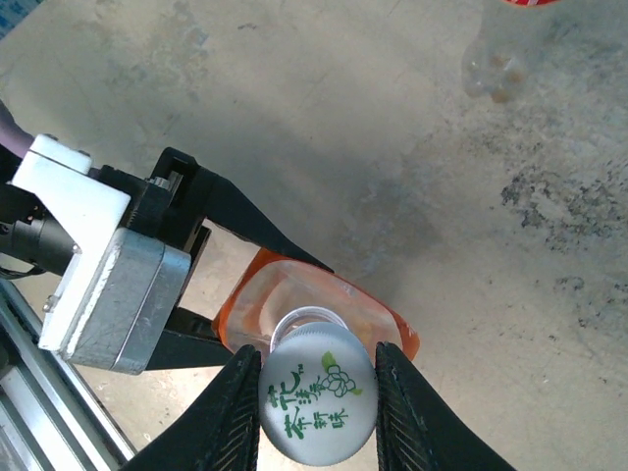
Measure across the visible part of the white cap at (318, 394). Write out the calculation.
Actual span: about 2.9 cm
Opposite edges: (261, 423), (373, 367)
Span in the image = sqrt((373 - 261)^2 + (423 - 367)^2) = 125 px
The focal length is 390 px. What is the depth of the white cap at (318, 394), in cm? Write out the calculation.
Distance from the camera = focal length * actual span / span in the image = 390 * 2.9 / 125 = 9.0 cm
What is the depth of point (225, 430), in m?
0.06
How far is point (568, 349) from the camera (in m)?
0.30
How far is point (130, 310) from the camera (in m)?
0.11
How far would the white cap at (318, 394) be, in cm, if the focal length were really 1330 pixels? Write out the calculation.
Distance from the camera = focal length * actual span / span in the image = 1330 * 2.9 / 125 = 30.9 cm
